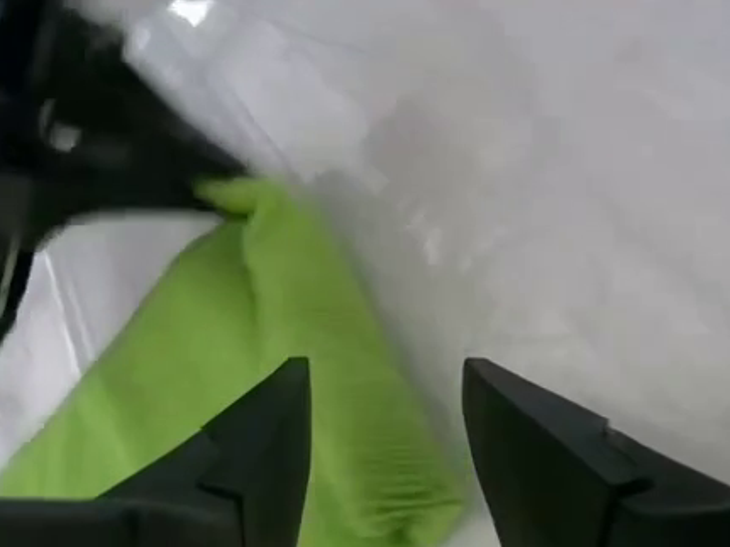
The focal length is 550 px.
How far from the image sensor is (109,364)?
0.25 metres

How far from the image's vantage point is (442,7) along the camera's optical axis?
0.662 ft

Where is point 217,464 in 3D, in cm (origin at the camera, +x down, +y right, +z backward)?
(2.2, -1.7, -6.2)

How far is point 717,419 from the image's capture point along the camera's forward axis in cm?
12.3

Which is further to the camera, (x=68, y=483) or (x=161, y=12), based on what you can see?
(x=161, y=12)

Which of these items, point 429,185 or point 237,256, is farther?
point 237,256

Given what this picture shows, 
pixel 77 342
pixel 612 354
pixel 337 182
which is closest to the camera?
pixel 612 354

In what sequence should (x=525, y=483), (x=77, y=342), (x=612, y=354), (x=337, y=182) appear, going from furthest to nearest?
(x=77, y=342), (x=337, y=182), (x=612, y=354), (x=525, y=483)

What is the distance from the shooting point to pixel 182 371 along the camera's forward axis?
0.22 meters

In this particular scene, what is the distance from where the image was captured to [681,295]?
0.13m

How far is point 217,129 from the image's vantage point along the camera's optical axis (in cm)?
25.8

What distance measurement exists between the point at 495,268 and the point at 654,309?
43 millimetres

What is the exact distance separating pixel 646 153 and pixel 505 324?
5.8cm

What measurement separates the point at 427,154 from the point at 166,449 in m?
0.15

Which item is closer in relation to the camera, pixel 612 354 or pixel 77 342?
pixel 612 354

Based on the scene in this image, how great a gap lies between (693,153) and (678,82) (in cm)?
2.1

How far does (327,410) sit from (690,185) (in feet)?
0.38

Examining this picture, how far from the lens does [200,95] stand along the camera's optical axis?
0.27 metres

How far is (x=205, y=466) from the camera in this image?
0.203 feet

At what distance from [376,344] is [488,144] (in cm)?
7.2

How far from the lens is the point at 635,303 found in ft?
0.46

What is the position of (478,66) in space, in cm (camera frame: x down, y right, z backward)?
(-6.9, 3.8, -18.6)

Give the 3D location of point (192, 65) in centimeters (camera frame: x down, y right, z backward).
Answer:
(-10.8, -9.0, -28.5)
